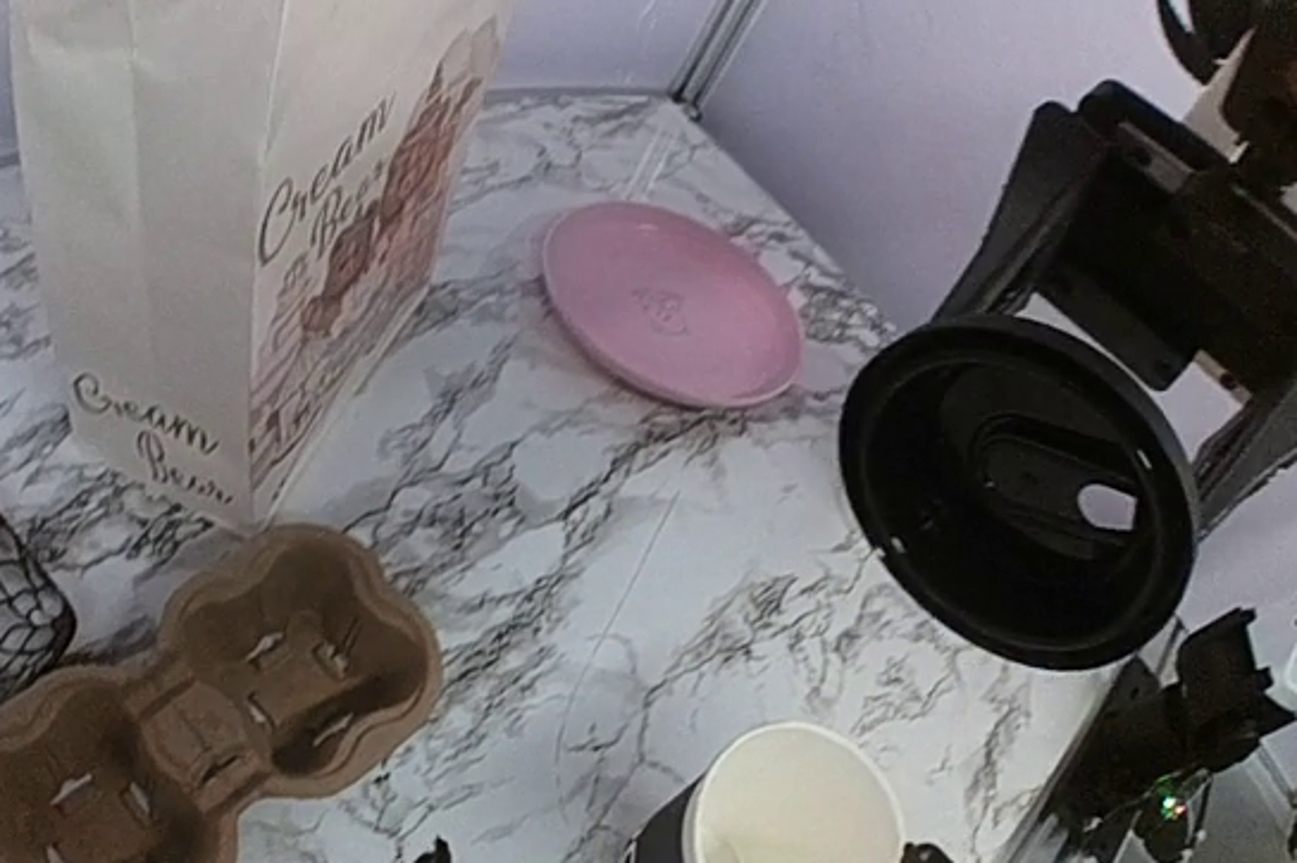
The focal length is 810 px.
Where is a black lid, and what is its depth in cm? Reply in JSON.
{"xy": [988, 423], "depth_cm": 17.5}
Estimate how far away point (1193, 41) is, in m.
0.198
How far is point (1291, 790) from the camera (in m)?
0.593
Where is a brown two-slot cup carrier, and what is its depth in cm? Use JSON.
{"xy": [94, 797], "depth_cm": 24.7}
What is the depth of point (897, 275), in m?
0.771
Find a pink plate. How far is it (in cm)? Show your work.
Location: (654, 292)
Edge pixels: (548, 246), (797, 370)
Size in the image = √((797 - 548)² + (370 - 246)²) = 278 px
Actual size ≈ 19.5 cm
Distance from the camera = focal length × actual size / size in the image = 810 × 19.5 / 278 = 56.8 cm
